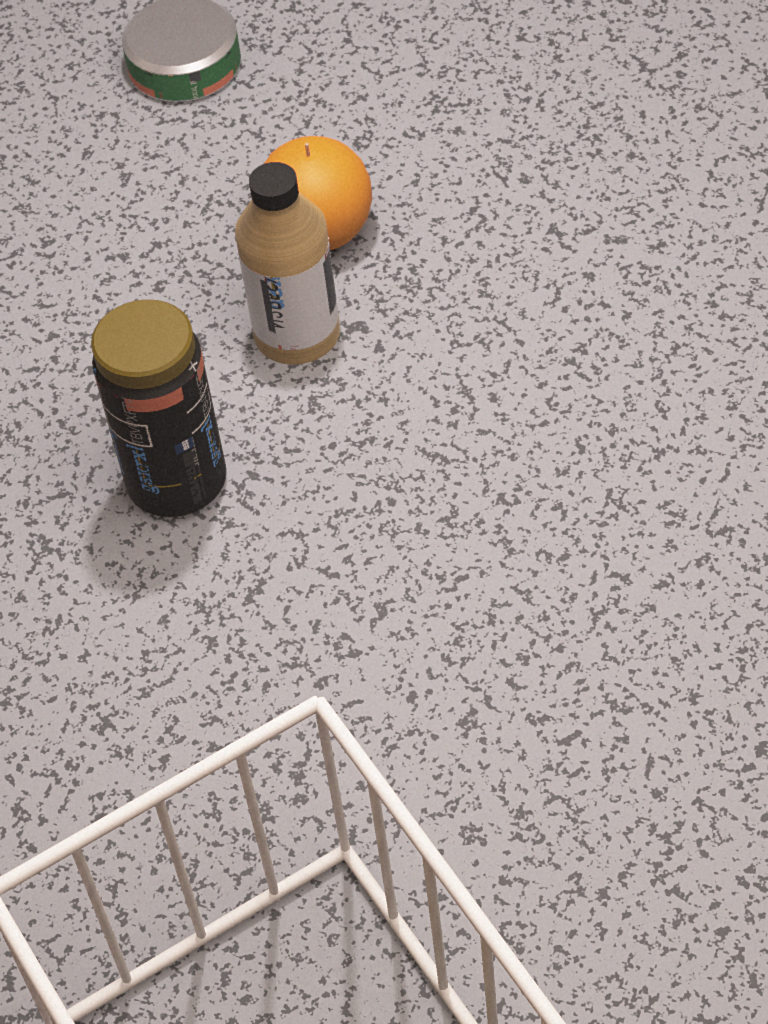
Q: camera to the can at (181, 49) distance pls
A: The camera is 161 cm from the can at (181, 49).
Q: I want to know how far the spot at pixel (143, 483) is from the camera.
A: It's roughly 137 cm from the lens.
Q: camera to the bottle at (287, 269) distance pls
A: It's 140 cm away.
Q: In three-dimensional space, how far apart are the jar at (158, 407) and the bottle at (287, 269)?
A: Somewhere around 15 cm.
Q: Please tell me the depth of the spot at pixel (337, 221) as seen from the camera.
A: It's roughly 148 cm from the lens.
